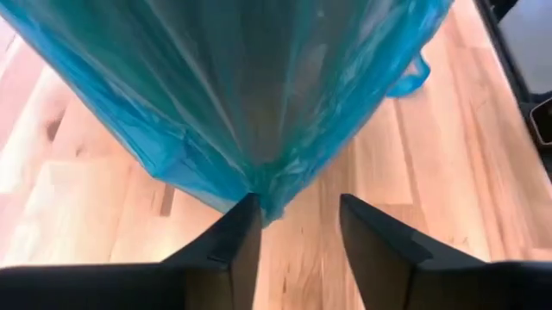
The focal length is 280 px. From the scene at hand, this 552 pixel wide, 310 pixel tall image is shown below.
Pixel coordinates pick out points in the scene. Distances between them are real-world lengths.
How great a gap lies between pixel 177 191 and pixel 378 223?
0.731 ft

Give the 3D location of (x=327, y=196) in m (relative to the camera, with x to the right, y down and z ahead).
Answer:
(0.047, 0.037, 0.265)

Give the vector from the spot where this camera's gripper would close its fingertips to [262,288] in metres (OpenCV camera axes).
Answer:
(-0.023, 0.088, 0.120)

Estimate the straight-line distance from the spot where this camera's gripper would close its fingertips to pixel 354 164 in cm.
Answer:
18.4

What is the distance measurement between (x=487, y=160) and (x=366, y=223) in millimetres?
285

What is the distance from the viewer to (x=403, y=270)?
0.061m

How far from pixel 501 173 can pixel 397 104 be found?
126mm

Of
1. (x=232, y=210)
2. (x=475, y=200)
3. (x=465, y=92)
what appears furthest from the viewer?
(x=465, y=92)

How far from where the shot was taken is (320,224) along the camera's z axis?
25.3 cm

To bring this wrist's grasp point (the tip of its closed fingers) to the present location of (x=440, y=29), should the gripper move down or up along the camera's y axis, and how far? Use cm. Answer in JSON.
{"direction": "up", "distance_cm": 19.0}

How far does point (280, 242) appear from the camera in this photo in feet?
0.806

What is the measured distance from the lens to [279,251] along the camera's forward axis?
0.243 m

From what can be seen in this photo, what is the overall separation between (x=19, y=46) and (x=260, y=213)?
1.389 feet

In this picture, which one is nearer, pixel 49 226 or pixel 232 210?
pixel 232 210

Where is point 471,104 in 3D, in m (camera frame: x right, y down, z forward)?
(0.222, -0.062, 0.318)

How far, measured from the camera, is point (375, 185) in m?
0.272

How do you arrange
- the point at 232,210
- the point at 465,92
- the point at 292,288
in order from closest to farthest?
the point at 232,210 < the point at 292,288 < the point at 465,92

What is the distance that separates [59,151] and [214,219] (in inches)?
6.87

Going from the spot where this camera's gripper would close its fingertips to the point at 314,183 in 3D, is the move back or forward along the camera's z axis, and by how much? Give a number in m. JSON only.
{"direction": "forward", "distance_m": 0.161}

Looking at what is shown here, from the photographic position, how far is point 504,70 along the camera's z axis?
1.107ft

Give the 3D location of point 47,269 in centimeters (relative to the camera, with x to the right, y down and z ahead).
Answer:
(-2.8, 1.4, 3.4)

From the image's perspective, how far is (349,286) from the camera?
23.2 centimetres

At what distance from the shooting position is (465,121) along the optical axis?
0.308 m

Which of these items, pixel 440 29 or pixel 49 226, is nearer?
pixel 49 226

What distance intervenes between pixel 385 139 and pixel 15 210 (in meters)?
0.362

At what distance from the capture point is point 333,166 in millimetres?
279
